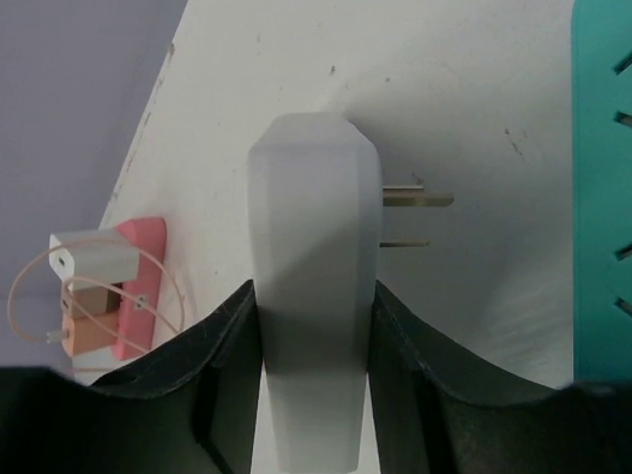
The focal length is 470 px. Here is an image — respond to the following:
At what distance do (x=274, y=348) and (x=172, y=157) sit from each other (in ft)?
1.06

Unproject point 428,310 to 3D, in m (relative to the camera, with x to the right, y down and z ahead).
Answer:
(0.045, 0.029, 0.188)

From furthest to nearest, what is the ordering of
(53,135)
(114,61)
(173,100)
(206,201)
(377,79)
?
(53,135) > (114,61) > (173,100) > (206,201) > (377,79)

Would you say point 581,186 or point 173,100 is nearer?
point 581,186

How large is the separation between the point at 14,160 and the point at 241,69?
1.232 feet

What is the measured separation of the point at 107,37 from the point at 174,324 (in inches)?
10.64

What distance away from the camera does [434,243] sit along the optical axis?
18.5cm

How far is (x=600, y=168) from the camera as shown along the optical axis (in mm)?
107

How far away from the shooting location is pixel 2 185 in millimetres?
572

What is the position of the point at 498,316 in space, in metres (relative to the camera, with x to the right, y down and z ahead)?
(0.063, 0.028, 0.163)

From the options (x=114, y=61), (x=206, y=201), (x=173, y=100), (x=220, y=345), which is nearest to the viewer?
(x=220, y=345)

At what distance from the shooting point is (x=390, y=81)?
202 mm

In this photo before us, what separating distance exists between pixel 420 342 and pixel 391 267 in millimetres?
113

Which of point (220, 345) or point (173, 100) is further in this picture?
point (173, 100)

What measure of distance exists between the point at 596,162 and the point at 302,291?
0.251ft

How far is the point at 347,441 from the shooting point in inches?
6.17

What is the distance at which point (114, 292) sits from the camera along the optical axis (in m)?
0.44

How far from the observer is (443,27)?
0.18 metres

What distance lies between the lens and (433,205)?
185 millimetres

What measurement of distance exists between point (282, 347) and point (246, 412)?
2.6cm

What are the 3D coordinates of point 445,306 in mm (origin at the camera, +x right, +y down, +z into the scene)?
(50, 27, 181)

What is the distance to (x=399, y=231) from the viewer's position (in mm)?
200

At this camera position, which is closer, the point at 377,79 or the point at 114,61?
the point at 377,79
